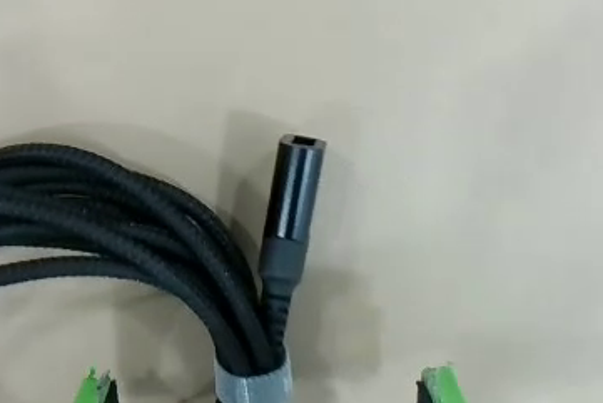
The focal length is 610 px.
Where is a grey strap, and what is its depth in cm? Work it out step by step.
Location: (261, 393)
Edges: (215, 391), (292, 380)
Apparent size = √((292 - 215)² + (391 - 380)²) = 78 px
True size ≈ 1.9 cm
Distance = focal length · true size / apparent size = 610 · 1.9 / 78 = 14.9 cm
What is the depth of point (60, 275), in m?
0.132
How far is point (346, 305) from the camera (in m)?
0.163
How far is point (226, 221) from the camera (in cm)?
15.0
